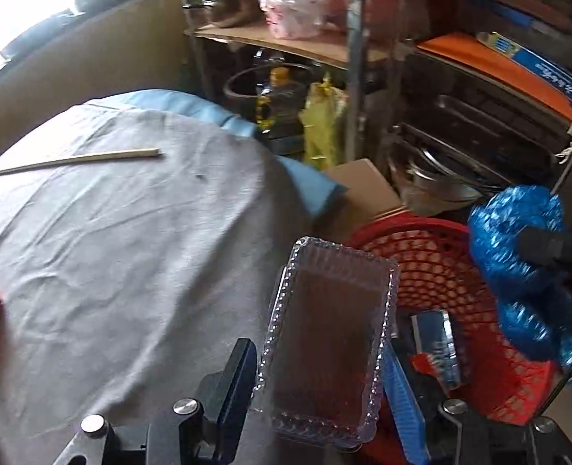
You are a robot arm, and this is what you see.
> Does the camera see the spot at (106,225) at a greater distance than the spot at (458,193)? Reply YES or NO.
NO
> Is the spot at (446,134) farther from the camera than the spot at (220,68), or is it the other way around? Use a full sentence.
Between the spot at (446,134) and the spot at (220,68), the more distant from the lens is the spot at (220,68).
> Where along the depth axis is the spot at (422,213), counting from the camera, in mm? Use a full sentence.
Measured from the camera, the spot at (422,213) is 628 mm away.
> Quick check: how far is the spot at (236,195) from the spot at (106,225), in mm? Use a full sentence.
The spot at (236,195) and the spot at (106,225) sit about 139 mm from each other.
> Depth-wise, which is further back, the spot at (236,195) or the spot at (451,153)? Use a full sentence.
Comparing how far the spot at (236,195) and the spot at (451,153) are from the camera, the farther is the spot at (451,153).
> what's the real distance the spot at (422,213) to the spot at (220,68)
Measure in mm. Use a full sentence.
As the crow flies, the spot at (422,213) to the spot at (220,68) is 921 mm.
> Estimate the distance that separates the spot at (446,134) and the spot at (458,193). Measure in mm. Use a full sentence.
The real-world distance between the spot at (446,134) and the spot at (458,193) is approximately 121 mm.
